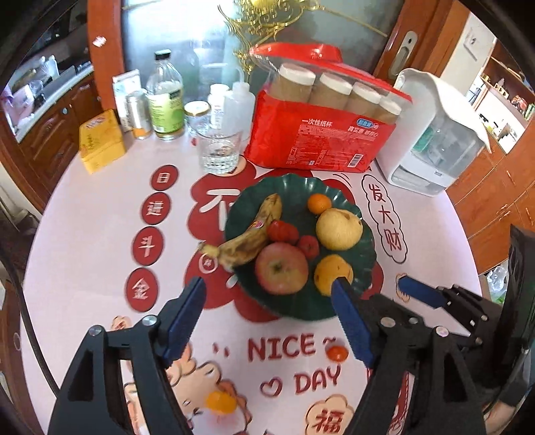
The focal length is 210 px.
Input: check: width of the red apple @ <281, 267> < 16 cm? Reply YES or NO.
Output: YES
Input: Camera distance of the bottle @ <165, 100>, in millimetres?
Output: 299 mm
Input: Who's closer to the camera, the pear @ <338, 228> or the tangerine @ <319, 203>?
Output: the pear
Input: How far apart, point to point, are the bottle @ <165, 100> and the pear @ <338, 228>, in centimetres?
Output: 37.5 cm
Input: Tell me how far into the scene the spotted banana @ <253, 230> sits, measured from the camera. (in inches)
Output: 10.4 in
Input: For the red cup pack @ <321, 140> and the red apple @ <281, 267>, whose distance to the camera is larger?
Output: the red cup pack
